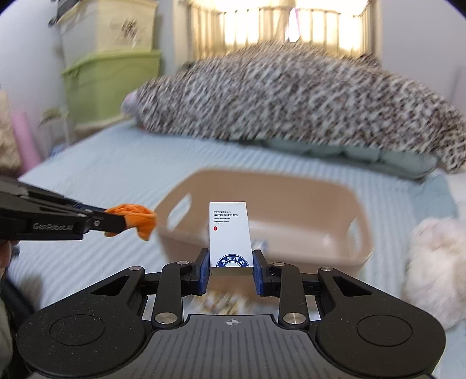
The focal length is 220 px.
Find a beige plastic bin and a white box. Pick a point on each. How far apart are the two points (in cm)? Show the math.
Beige plastic bin: pixel (311, 224), depth ≈ 40.6 cm
White box: pixel (230, 250), depth ≈ 12.5 cm
Difference in the image plane ≈ 15.6 cm
Depth difference = 40.6 - 12.5 = 28.1 cm
Total distance = √(difference in the image plane² + depth difference²) = √(15.6² + 28.1²) = 32.1 cm
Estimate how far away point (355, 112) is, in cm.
56.2
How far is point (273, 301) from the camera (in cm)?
28.2
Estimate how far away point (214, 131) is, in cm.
81.3
